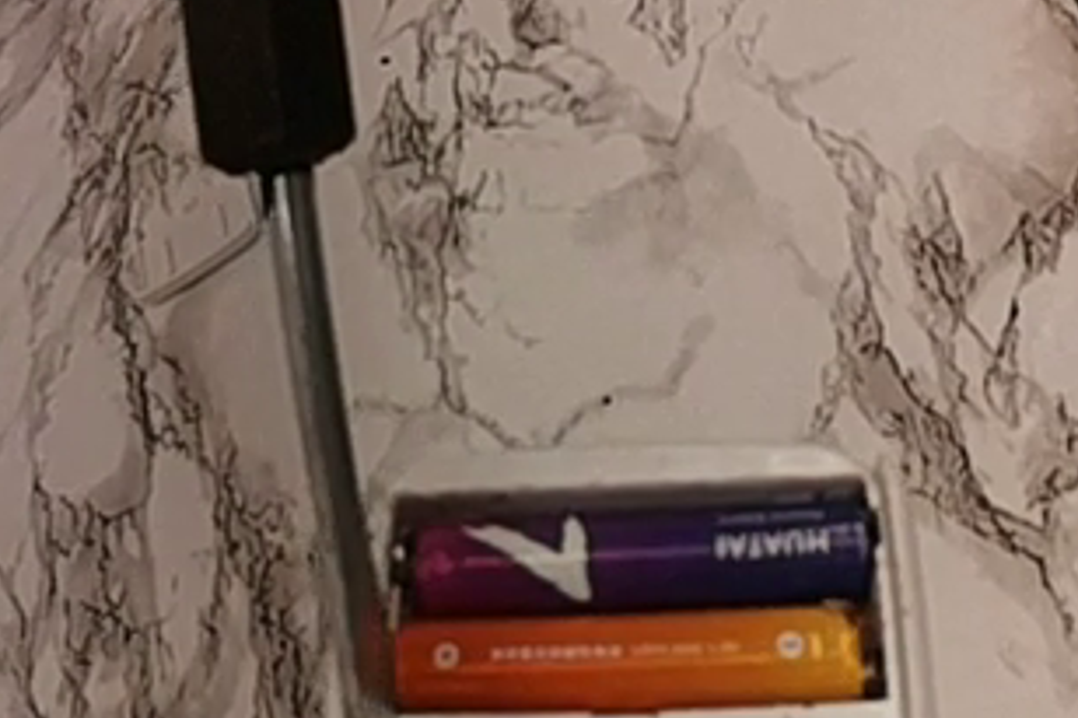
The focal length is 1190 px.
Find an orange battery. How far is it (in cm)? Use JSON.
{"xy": [789, 656], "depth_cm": 10.1}
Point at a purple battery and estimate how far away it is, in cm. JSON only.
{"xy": [719, 555], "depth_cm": 10.7}
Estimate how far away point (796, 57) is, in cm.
33.3
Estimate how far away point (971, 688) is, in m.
0.246
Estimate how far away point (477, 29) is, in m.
0.383
